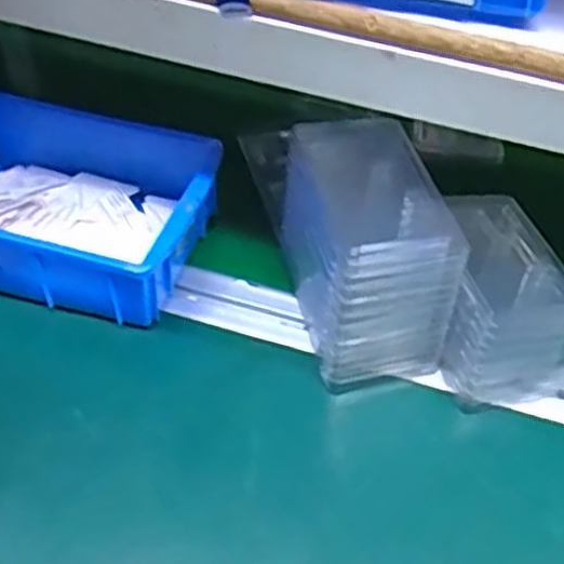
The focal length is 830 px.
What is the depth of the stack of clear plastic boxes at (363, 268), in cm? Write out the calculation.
Edge pixels: (373, 118), (373, 378)
True size ≈ 16.8 cm
Size in the image = 378 - 118 = 260 px
Depth = focal length × true size / size in the image = 830 × 16.8 / 260 = 53.6 cm
